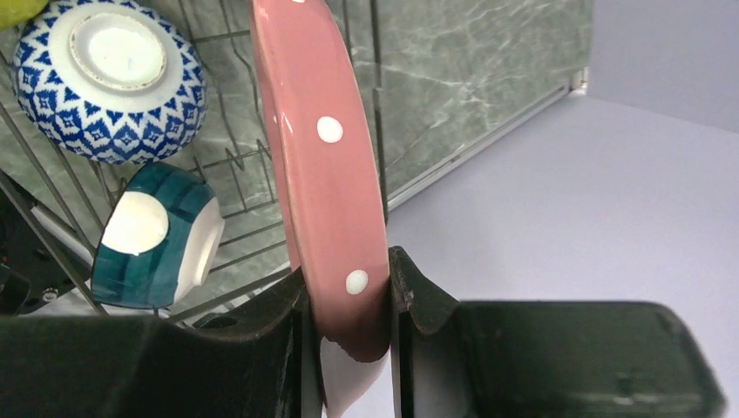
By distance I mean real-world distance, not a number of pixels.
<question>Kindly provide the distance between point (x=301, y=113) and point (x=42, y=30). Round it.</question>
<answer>0.23 metres</answer>
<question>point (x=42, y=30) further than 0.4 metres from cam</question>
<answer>no</answer>
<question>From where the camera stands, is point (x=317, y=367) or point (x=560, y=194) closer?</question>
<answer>point (x=317, y=367)</answer>
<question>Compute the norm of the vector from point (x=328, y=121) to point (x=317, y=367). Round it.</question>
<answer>0.07 metres</answer>
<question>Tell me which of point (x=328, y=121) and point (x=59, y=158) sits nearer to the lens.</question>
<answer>point (x=328, y=121)</answer>
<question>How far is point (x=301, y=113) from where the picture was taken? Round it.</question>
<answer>0.10 metres</answer>
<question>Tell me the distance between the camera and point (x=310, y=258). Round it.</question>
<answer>0.10 metres</answer>
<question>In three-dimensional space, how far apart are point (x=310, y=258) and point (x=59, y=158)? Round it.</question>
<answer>0.33 metres</answer>
